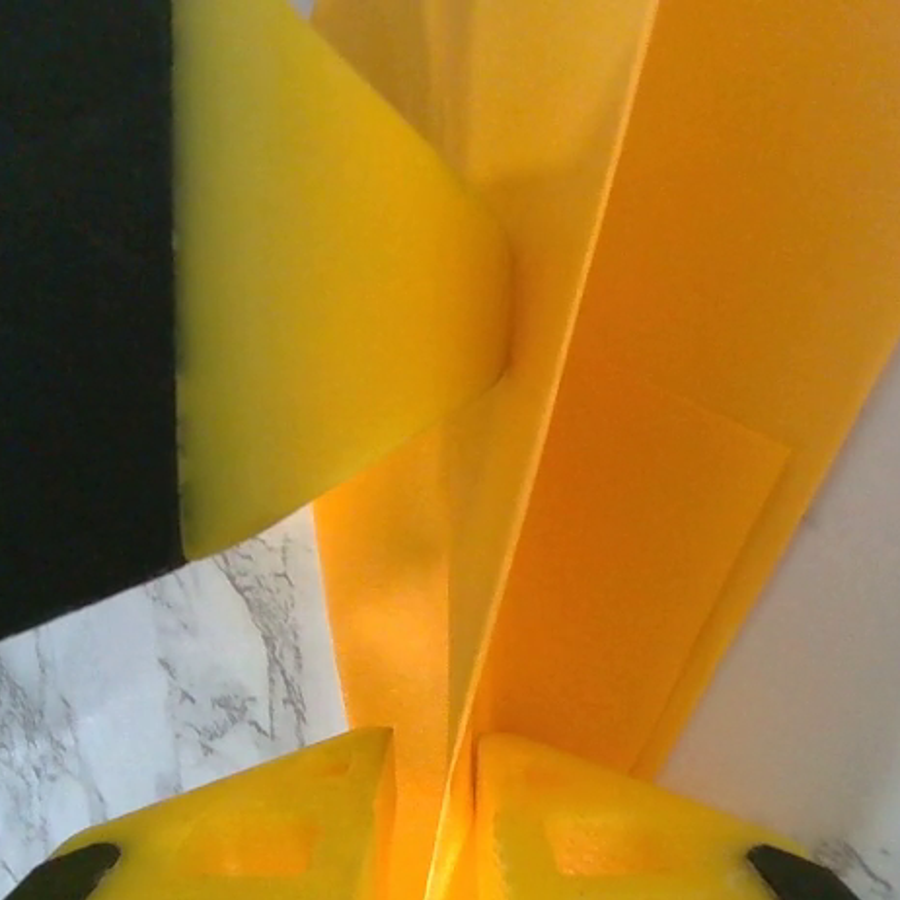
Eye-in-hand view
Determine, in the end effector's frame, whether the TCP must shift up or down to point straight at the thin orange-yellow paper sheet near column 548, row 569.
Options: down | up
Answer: up
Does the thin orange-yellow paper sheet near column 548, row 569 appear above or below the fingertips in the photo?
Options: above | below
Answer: above
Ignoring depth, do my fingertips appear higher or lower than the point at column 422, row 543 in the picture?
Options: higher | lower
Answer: lower
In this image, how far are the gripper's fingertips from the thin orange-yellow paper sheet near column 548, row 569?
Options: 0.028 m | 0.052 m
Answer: 0.028 m
